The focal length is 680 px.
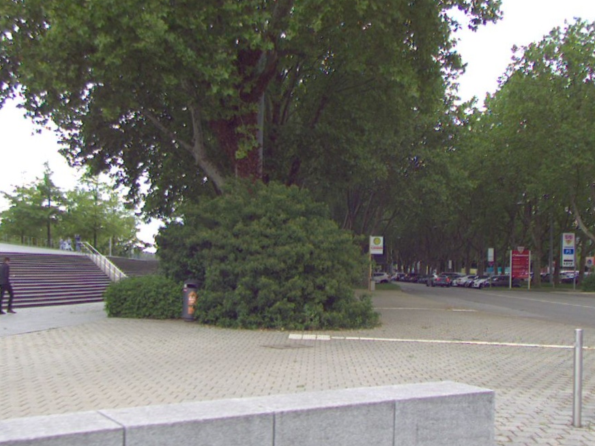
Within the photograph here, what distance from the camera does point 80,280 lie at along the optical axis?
34.9m

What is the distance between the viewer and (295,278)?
1605 cm

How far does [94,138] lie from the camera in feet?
93.8

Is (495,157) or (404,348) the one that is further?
(495,157)

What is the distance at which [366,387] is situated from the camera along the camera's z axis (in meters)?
8.10

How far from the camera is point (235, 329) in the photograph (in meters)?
15.3

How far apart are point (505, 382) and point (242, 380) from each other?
3.38 meters

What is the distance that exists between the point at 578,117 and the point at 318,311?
40679 millimetres

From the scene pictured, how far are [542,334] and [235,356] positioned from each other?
8.42 meters

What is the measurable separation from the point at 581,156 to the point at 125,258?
115ft

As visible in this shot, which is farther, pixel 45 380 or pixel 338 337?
pixel 338 337

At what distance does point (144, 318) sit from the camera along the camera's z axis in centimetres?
1745

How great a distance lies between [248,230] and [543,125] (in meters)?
40.9

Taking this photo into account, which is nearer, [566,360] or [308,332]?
[566,360]

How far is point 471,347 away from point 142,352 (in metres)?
6.32

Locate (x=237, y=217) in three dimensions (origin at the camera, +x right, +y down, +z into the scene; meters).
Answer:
(-1.58, -0.12, 17.38)

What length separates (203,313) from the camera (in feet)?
54.5

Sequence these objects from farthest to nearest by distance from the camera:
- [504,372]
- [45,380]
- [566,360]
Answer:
1. [566,360]
2. [504,372]
3. [45,380]

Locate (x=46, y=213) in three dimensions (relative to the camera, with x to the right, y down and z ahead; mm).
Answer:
(-25464, -952, 66792)

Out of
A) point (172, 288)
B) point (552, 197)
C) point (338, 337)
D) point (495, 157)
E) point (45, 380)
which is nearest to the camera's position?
point (45, 380)

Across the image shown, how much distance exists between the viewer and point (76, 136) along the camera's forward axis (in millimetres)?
30112

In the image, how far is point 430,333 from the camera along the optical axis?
15527 mm

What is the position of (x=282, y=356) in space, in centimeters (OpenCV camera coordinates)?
(-25, 207, 1077)
